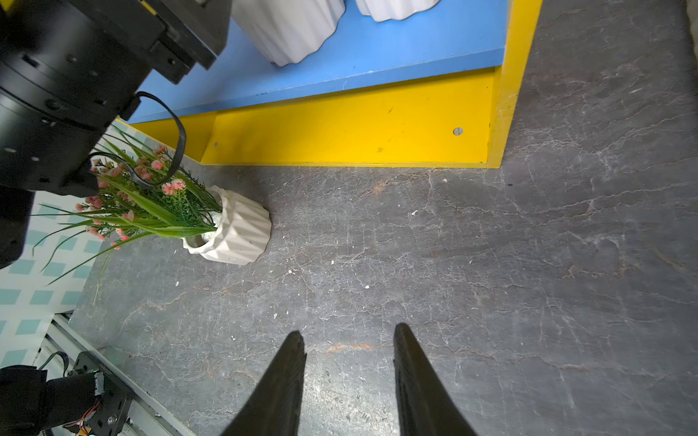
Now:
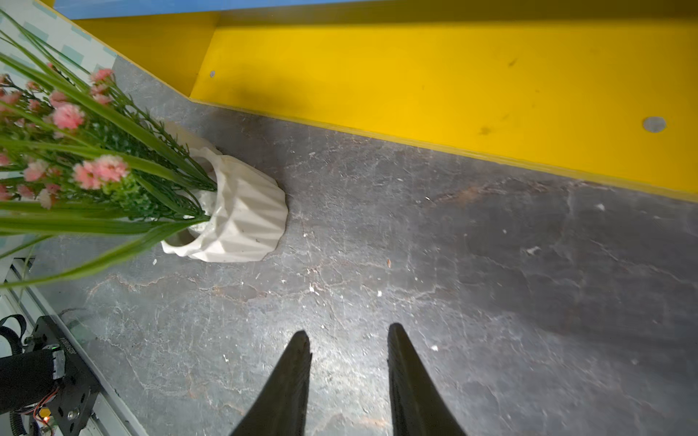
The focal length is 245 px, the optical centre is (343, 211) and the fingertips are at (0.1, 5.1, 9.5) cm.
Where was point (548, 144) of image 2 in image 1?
[412, 151]
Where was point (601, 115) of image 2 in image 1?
[435, 131]
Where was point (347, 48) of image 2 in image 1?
[301, 115]
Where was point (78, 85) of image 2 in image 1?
[151, 158]
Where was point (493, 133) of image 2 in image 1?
[384, 150]
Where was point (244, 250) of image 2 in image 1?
[242, 249]
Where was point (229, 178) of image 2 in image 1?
[230, 200]
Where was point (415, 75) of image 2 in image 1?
[340, 125]
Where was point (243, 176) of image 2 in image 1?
[239, 200]
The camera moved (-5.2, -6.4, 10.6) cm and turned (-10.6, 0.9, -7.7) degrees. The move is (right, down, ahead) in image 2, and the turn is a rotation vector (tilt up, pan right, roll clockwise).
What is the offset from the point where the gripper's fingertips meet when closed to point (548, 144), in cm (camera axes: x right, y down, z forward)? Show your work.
Same point in image 1: (412, 151)
Lens distortion: small
Without the rotation = (412, 151) rotated by (10.6, -0.9, 7.7) degrees = (423, 111)
Shift in x = 423 − 548 = -125 px
Pixels from centre = 423 − 343 = 80 px
Depth = (focal length × move right − pixels from centre × move ahead) / shift = (245 × (-5.2) − 80 × 10.6) / (-125) = (-1274 − 848) / (-125) = -2122 / (-125) = 17.0 cm
Right of the camera ≈ 14.3 cm
Down from the camera ≈ -4.4 cm
From the fingertips = (right, down, depth) − fingertips = (14.3, -4.4, 17.0) − (0.1, 5.1, 9.5) = (14.2, -9.5, 7.5) cm
Would the fingertips close on that exact spot? no
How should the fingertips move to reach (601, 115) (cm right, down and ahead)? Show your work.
Same point in image 1: (435, 131)
Lens distortion: small
Without the rotation = (435, 131) rotated by (10.6, -0.9, 7.7) degrees = (451, 92)
Shift in x = 451 − 601 = -150 px
Pixels from centre = 451 − 343 = 108 px
Depth = (focal length × move right − pixels from centre × move ahead) / shift = (245 × (-5.2) − 108 × 10.6) / (-150) = (-1274 − 1144.8) / (-150) = -2418.8 / (-150) = 16.1 cm
Right of the camera ≈ 17.1 cm
Down from the camera ≈ -5.9 cm
From the fingertips = (right, down, depth) − fingertips = (17.1, -5.9, 16.1) − (0.1, 5.1, 9.5) = (17.0, -11.0, 6.6) cm
Would the fingertips close on that exact spot? no
